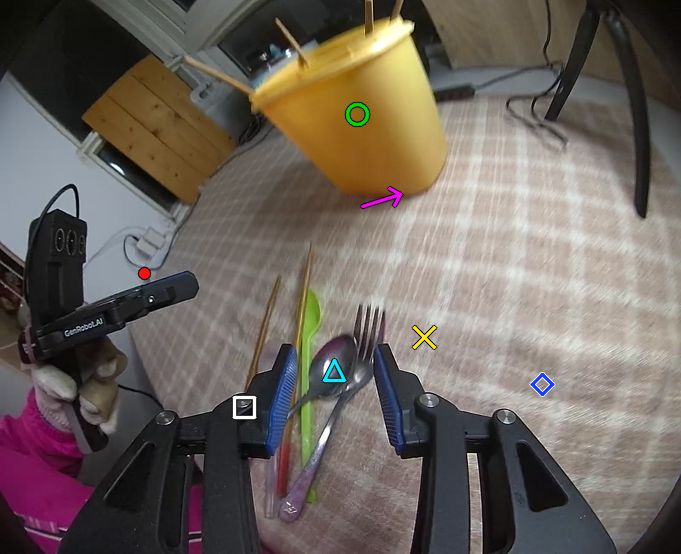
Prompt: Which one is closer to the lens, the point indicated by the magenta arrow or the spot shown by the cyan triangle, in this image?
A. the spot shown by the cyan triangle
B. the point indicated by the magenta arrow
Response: A. the spot shown by the cyan triangle

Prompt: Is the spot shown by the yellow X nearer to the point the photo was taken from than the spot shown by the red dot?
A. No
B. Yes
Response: B. Yes

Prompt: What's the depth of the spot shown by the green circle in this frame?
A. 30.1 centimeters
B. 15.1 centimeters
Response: B. 15.1 centimeters

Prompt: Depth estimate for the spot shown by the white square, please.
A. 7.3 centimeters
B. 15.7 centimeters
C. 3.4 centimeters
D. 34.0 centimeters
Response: A. 7.3 centimeters

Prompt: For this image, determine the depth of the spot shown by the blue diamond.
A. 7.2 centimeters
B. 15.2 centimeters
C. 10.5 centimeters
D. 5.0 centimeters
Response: C. 10.5 centimeters

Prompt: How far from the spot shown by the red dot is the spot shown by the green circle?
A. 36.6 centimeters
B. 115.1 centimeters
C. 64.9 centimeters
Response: C. 64.9 centimeters

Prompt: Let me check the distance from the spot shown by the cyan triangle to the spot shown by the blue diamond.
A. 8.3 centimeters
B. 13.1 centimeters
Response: B. 13.1 centimeters

